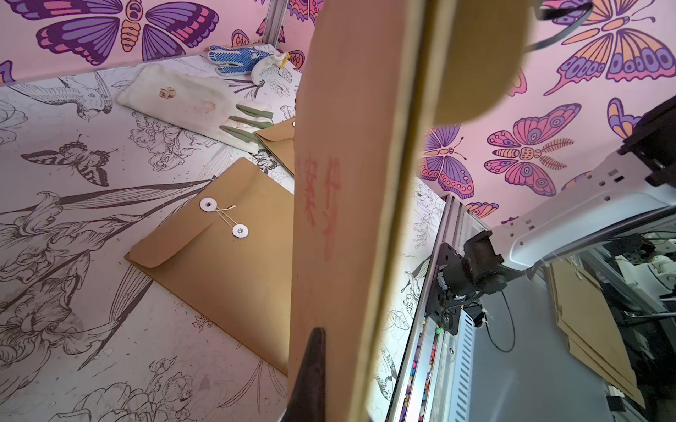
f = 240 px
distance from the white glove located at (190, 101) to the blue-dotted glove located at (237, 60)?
About 208 millimeters.

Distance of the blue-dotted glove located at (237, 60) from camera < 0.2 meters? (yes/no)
No.

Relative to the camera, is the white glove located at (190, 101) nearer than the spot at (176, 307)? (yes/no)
No.

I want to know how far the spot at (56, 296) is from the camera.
About 245 millimeters.

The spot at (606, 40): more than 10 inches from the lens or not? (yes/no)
Yes.

